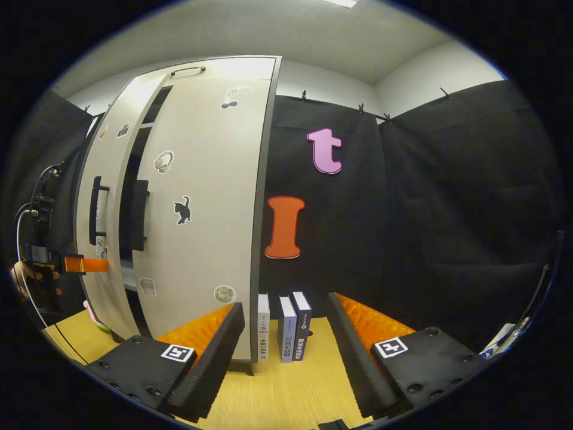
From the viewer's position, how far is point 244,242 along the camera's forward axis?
36.9 cm

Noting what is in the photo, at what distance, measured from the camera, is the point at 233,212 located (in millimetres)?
366

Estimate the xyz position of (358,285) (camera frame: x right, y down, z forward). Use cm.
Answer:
(39.0, 42.3, 90.8)

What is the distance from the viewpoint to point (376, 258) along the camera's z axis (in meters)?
0.924

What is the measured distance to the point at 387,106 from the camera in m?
1.072

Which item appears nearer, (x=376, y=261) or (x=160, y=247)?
(x=160, y=247)

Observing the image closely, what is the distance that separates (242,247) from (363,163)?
88.4 cm

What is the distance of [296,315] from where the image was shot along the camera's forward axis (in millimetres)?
488

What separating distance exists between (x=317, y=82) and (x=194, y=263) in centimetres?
150.3

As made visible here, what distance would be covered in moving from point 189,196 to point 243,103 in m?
0.282

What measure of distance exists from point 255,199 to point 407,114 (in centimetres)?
111.5

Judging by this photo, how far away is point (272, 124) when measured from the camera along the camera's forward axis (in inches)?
35.83

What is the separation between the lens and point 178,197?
346 mm

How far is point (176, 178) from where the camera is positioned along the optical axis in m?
0.346

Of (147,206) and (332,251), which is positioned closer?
(147,206)

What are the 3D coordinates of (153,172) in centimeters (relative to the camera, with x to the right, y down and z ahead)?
(-29.4, -10.9, 33.8)
